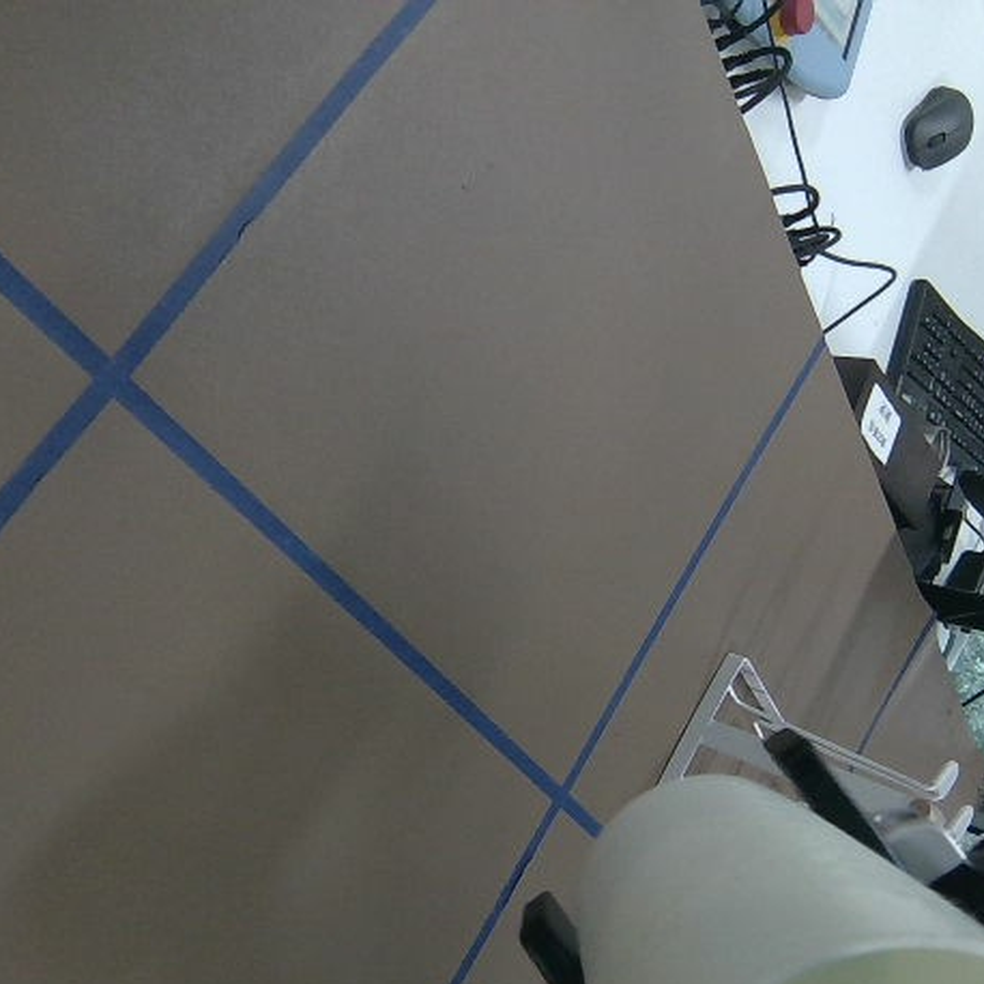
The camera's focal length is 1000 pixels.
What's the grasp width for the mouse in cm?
8.9cm
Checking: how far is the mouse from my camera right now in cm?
100.2cm
